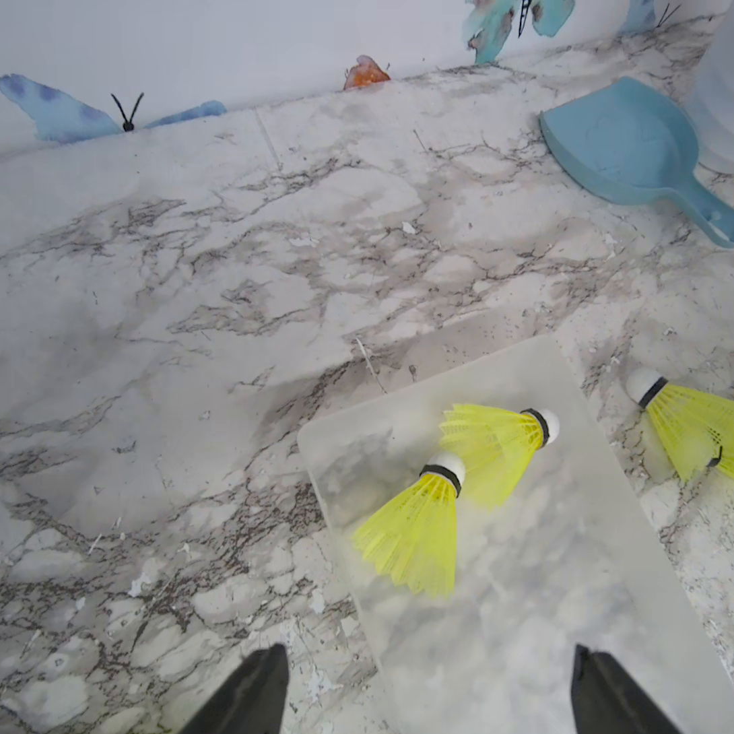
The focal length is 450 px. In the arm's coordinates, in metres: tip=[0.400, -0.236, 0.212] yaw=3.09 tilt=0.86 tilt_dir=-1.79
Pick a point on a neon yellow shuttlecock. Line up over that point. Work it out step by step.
Neon yellow shuttlecock: pixel (494, 436)
Where the gripper would land: (366, 625)
Error right in the picture ≈ 0.069 m
Error up in the picture ≈ 0.100 m
Picture right, in the arm's axes = (cos(yaw), sin(yaw)) = (cos(3.09), sin(3.09)) = (-0.999, 0.052)
Picture up, in the arm's axes = (-sin(yaw), cos(yaw)) = (-0.052, -0.999)
Move = error right × picture right + error up × picture up = 0.069 × (-0.999, 0.052) + 0.100 × (-0.052, -0.999) = (-0.074, -0.096) m
Target = tip + move = (0.400, -0.236) + (-0.074, -0.096) = (0.326, -0.332) m
Length of the move = √((-0.074)² + (-0.096)²) = 0.121 m
Lined up to begin with (within 0.02 m)? 0.121 ≥ 0.02, so no
